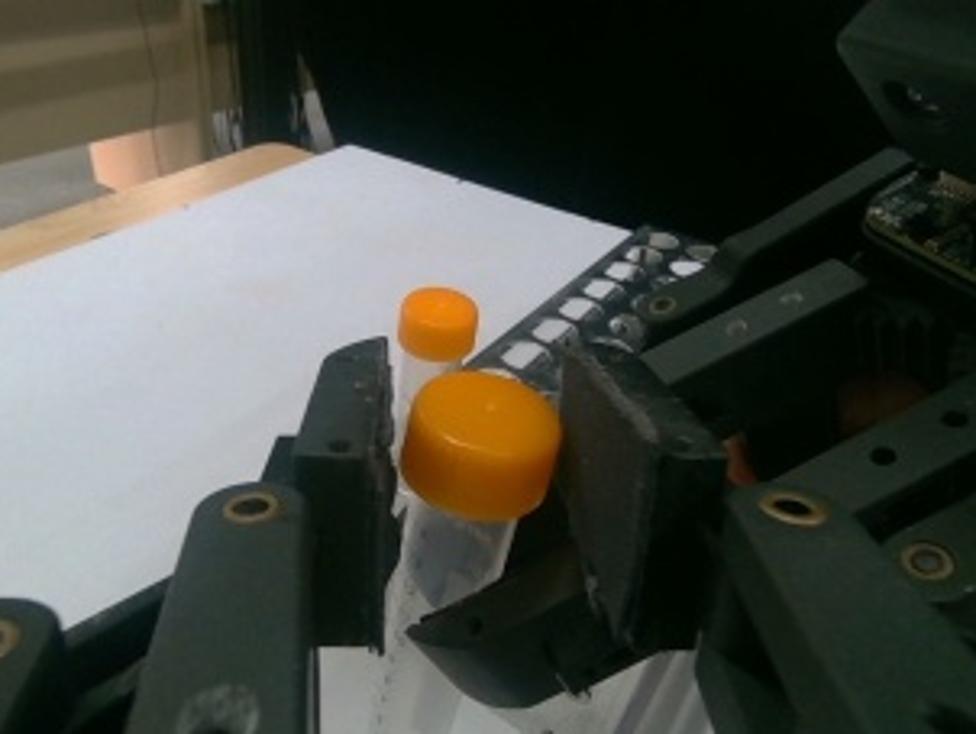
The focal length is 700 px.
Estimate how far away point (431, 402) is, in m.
0.10
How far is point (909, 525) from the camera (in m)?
0.09
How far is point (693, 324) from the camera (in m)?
0.13
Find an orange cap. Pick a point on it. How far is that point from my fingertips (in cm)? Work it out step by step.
Where the fingertips would meet: pixel (465, 400), depth: about 11.2 cm
Orange cap: pixel (483, 438), depth: about 9.2 cm
Forward = object depth - fingertip depth = 9.2 - 11.2 = -2.0 cm
Right of the fingertips: about 0.1 cm
Down from the fingertips: about 0.5 cm
Distance = sqrt(forward^2 + right^2 + down^2) = sqrt((-2.0)^2 + 0.1^2 + 0.5^2) = 2.1 cm
